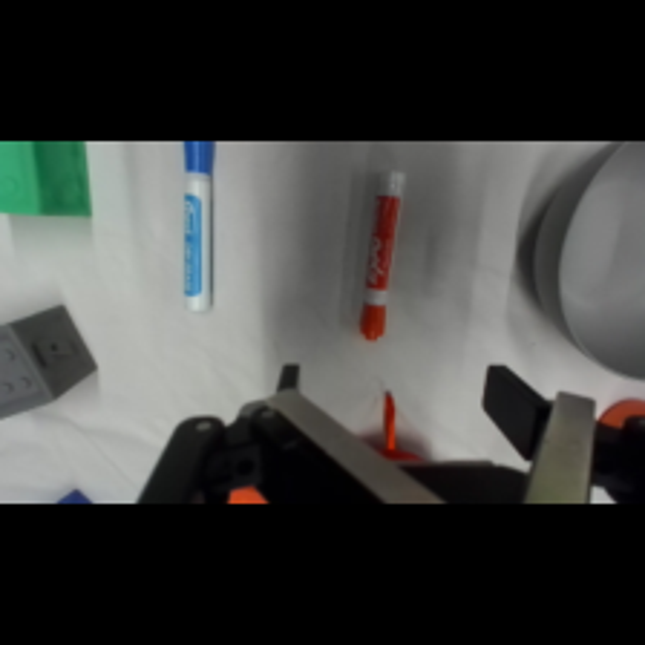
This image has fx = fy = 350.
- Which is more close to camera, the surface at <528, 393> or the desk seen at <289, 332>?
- The surface at <528, 393>, it seems.
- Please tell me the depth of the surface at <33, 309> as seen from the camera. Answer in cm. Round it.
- Its depth is about 26 centimeters.
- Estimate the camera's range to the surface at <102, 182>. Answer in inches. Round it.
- The surface at <102, 182> sits about 10 inches away.
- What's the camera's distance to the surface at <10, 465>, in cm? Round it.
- Somewhere near 29 centimeters.
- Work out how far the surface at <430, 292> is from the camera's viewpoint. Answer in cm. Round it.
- Somewhere near 28 centimeters.
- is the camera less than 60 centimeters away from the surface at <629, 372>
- yes
